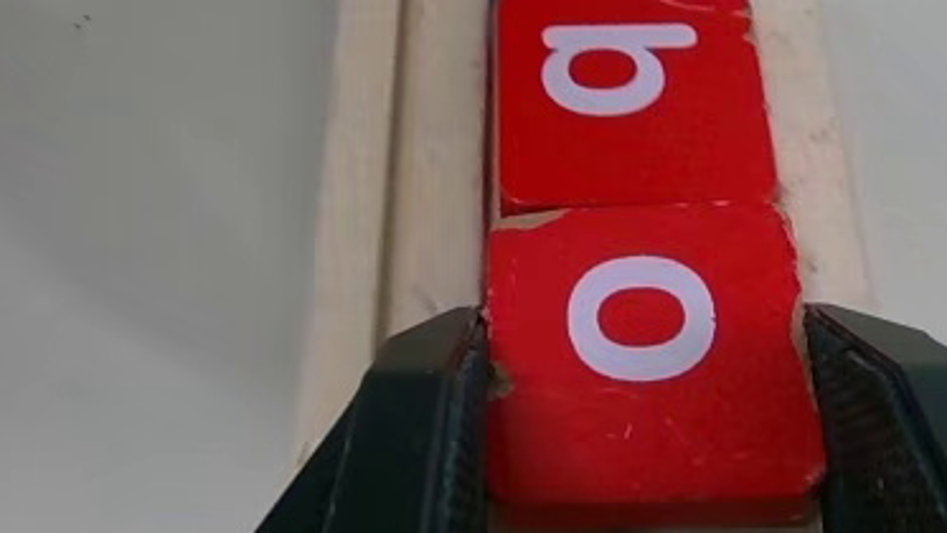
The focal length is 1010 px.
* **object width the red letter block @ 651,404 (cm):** 2.8
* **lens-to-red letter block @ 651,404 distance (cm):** 8.9
